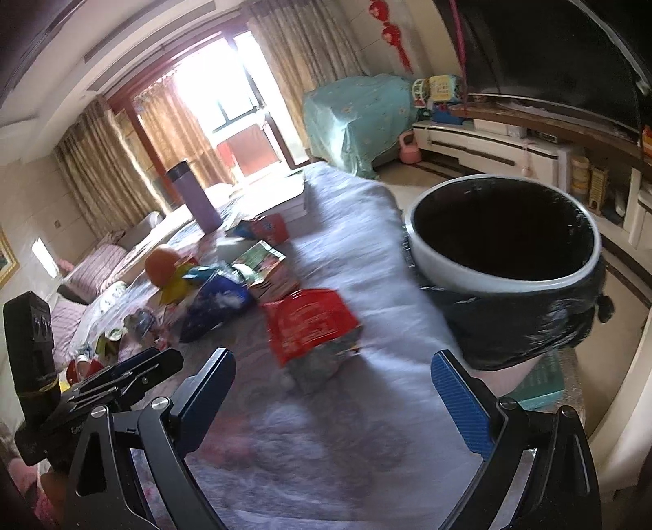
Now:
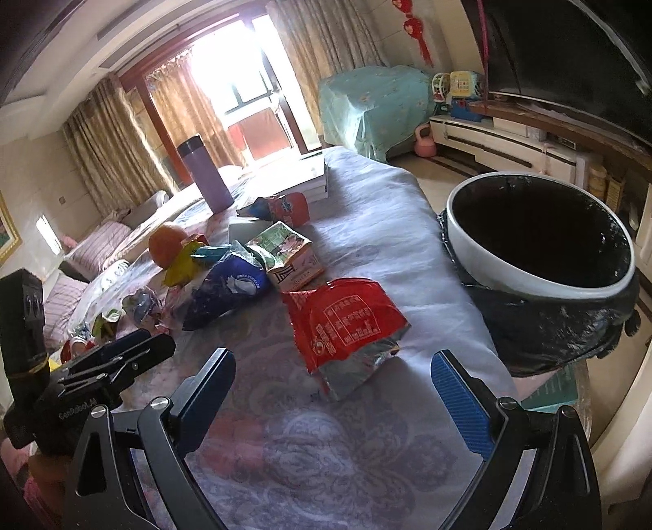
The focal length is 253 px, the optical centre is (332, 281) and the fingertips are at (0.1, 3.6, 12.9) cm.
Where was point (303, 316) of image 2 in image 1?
[275, 323]
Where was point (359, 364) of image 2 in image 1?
[324, 361]
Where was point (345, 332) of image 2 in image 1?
[304, 333]
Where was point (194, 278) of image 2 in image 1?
[187, 296]
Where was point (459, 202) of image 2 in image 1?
[423, 211]
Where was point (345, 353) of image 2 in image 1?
[303, 350]
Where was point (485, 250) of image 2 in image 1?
[439, 255]
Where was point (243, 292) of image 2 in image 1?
[229, 306]
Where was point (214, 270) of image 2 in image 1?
[204, 288]
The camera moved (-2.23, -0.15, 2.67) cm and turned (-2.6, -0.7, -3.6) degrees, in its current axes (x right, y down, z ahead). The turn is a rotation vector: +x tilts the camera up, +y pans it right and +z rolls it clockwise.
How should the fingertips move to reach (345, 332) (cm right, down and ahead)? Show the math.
Same point in image 1: (304, 333)
Lens distortion: small
With the camera's turn undone = (304, 333) rotated by (2.6, 0.7, 3.6) degrees = (305, 319)
Disparity in x = 305 - 345 = -40 px
Pixels from centre = 305 - 332 = -27 px
Depth = (focal length * move right - pixels from centre * move ahead) / disparity = (253 * (-2.23) - (-27) * 2.67) / (-40) = (-564.19 - (-72.09)) / (-40) = -492.1 / (-40) = 12.3 cm
Right of the camera = (x - centre x) * depth / focal length = (345 - 332) * 12.3 / 253 = 0.6 cm
Down from the camera = (y - centre y) * depth / focal length = (332 - 281) * 12.3 / 253 = 2.5 cm
Offset = (right, down, depth) - fingertips = (0.6, 2.5, 12.3) - (0.1, 3.6, 12.9) = (0.5, -1.1, -0.6) cm
Is that point where the fingertips would close? maybe
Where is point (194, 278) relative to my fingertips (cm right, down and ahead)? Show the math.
Same point in image 1: (187, 296)
Lens distortion: too large to triangulate
Depth ≈ 22.9 cm
Right of the camera ≈ -14.0 cm
Down from the camera ≈ -0.3 cm
Offset = (right, down, depth) - fingertips = (-14.0, -0.3, 22.9) - (0.1, 3.6, 12.9) = (-14.1, -3.9, 10.0) cm
Is that point where the fingertips would close? no
